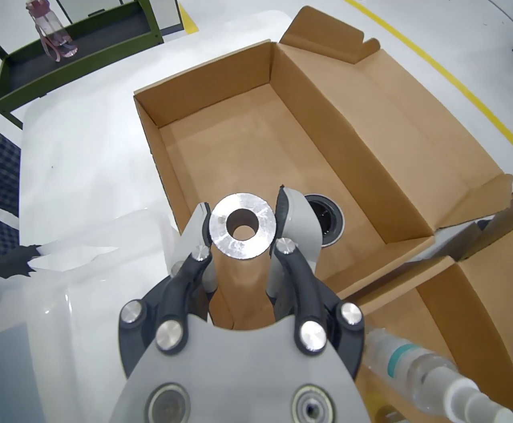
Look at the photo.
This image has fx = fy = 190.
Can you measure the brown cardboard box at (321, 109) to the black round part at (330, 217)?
~14.6 cm.
